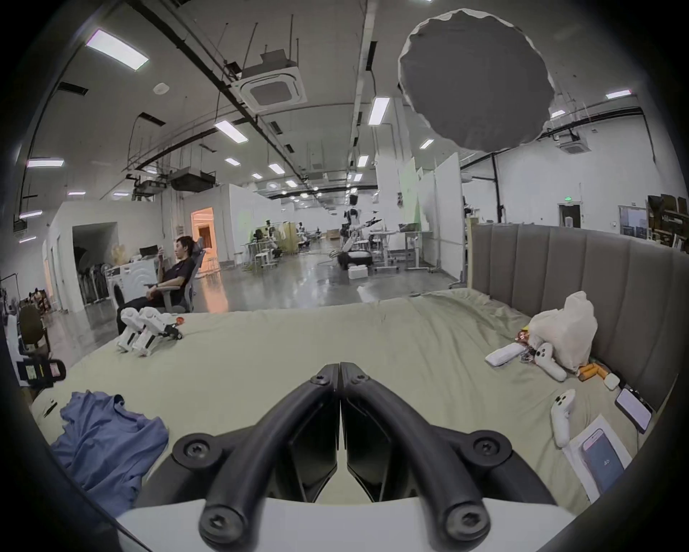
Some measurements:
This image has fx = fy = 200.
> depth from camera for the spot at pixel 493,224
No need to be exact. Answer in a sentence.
The depth at the spot at pixel 493,224 is 75 cm.
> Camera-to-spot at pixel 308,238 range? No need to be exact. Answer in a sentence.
From the lens, the spot at pixel 308,238 is about 692 cm away.
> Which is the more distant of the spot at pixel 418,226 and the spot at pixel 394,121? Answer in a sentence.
Of the pair the spot at pixel 418,226 and the spot at pixel 394,121, the one farther out is the spot at pixel 394,121.
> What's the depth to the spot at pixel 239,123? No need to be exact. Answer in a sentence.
Relative to the camera, the spot at pixel 239,123 sits at a depth of 335 cm.
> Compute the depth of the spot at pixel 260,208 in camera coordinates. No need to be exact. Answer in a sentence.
In camera coordinates, the spot at pixel 260,208 has a depth of 688 cm.
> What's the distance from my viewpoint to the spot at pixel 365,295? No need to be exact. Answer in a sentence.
The distance between the lens and the spot at pixel 365,295 is 260 cm.
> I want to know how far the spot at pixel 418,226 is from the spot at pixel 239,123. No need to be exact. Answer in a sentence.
Between the spot at pixel 418,226 and the spot at pixel 239,123, the distance is 449 cm.
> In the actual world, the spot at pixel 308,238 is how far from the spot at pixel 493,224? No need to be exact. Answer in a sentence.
A string stretched from the spot at pixel 308,238 to the spot at pixel 493,224 would measure 655 cm.
